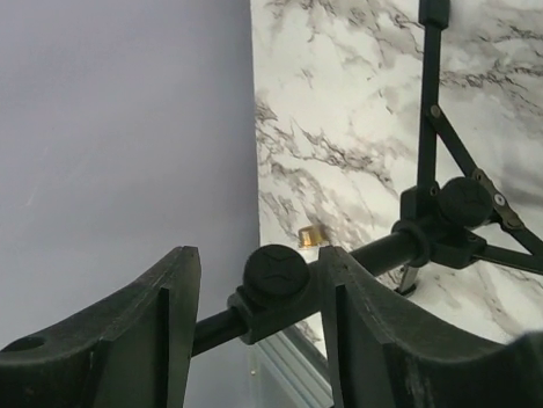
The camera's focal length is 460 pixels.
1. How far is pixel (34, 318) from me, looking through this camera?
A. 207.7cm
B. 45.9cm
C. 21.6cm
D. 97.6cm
B. 45.9cm
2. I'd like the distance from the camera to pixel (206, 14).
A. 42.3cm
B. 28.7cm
A. 42.3cm
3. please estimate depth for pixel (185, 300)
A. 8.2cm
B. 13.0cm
B. 13.0cm
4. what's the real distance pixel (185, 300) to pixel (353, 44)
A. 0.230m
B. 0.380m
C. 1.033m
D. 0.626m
A. 0.230m
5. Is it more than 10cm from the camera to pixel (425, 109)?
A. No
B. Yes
B. Yes
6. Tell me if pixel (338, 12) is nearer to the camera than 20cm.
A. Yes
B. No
B. No
